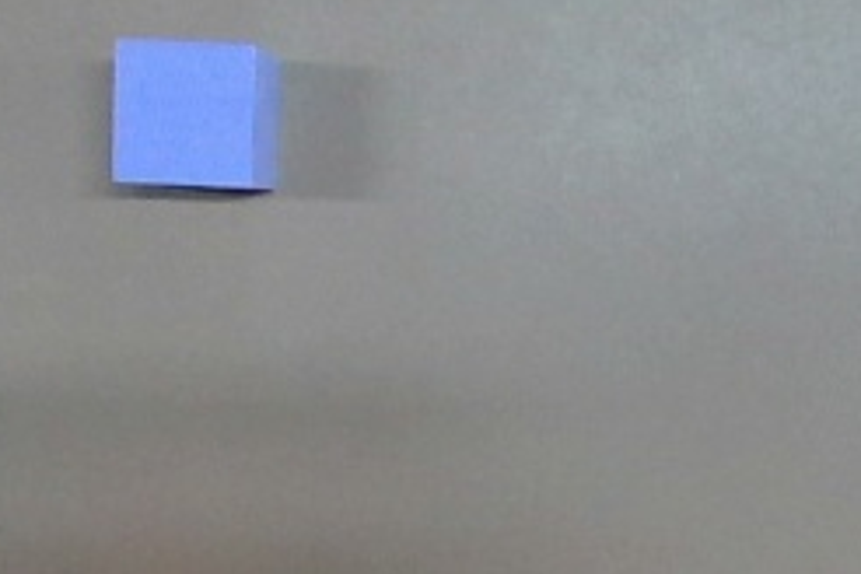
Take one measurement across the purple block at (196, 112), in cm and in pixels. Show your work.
Physical span: about 6.2 cm
Edge pixels: (194, 189), (199, 38)
Apparent span = sqrt((199 - 194)^2 + (189 - 38)^2) = 151 px
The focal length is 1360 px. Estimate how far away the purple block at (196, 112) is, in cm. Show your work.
Distance = focal length * physical span / apparent span = 1360 * 6.2 / 151 = 55.8 cm
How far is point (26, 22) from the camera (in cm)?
62.5
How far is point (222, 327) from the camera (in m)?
0.64
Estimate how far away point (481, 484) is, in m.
0.65
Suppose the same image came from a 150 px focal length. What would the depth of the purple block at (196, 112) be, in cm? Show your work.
Distance = focal length * physical span / apparent span = 150 * 6.2 / 151 = 6.2 cm
